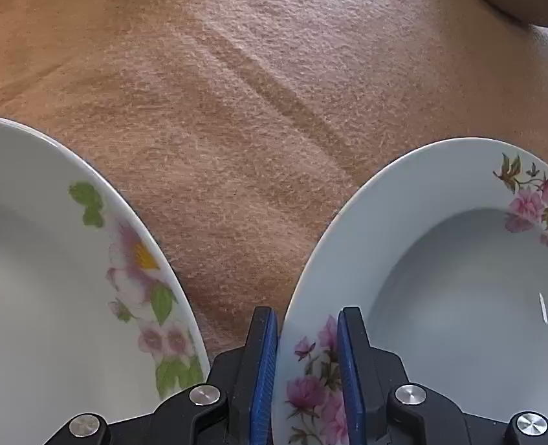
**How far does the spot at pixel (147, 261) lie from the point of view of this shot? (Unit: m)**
About 0.109m.

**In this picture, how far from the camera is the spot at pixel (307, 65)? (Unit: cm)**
About 16.4cm.

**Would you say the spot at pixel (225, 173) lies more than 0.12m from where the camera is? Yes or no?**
Yes.

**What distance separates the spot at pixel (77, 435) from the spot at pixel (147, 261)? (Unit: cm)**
About 5.4cm.

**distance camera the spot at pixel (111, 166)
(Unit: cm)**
About 14.0cm.

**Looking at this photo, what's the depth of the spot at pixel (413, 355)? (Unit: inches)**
About 5.9in.

